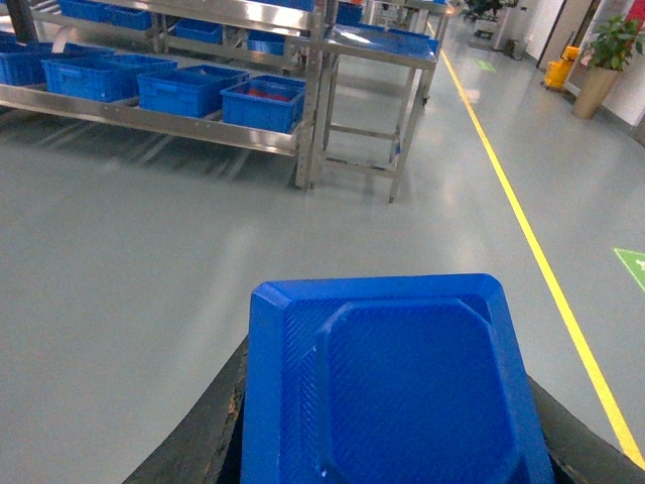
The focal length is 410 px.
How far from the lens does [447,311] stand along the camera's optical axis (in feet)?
0.223

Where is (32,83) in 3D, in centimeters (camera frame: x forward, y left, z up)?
(204.5, 151.2, 85.5)

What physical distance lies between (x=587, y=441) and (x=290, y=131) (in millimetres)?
2144

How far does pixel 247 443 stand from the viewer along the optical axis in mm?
63

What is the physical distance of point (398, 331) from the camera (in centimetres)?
6.6

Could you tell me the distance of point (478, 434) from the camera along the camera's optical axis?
2.46 inches

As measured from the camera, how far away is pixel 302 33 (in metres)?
1.801

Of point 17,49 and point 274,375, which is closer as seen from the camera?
point 274,375

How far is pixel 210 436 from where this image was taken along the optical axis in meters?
0.063

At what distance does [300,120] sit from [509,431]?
7.506 feet

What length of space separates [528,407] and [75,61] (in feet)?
8.544

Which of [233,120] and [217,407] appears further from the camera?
[233,120]

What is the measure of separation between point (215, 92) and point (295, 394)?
7.833 feet

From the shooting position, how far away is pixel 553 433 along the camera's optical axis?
0.220 ft

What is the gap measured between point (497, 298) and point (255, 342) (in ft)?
0.143

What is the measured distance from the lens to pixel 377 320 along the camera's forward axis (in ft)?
0.216

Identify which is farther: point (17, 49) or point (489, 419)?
point (17, 49)

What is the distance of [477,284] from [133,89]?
247.7 cm

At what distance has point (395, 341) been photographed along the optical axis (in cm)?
6.6

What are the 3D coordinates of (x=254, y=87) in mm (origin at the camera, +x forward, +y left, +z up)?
(2340, 450, 952)

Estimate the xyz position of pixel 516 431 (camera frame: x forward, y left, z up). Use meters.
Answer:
(0.063, -0.028, -0.028)
